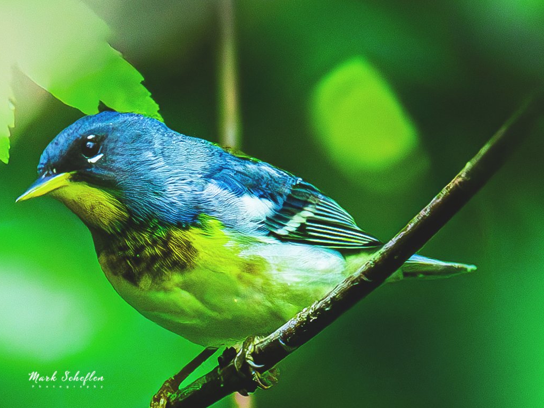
- Planning a pinch grasp: is the northern parula located at (204, 227) narrower than the 7 cm finger gap?
- Yes
- From this vantage point, how far off is the northern parula located at (204, 227)?
- 20.6 cm
